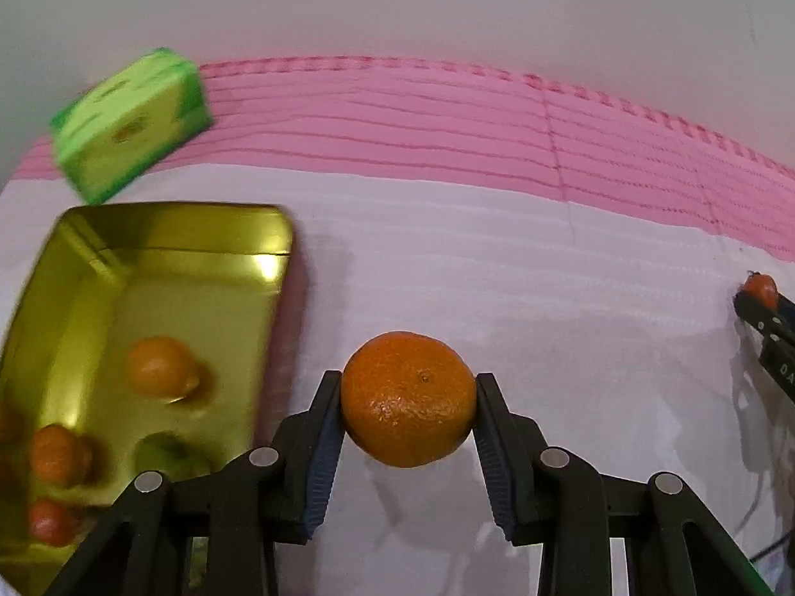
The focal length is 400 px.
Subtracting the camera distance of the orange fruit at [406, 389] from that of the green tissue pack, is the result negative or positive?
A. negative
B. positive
B

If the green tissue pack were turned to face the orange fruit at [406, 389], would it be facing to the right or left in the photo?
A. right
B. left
A

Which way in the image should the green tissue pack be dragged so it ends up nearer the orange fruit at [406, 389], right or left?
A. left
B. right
B

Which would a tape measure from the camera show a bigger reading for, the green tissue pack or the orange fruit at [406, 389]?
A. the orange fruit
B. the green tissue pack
B

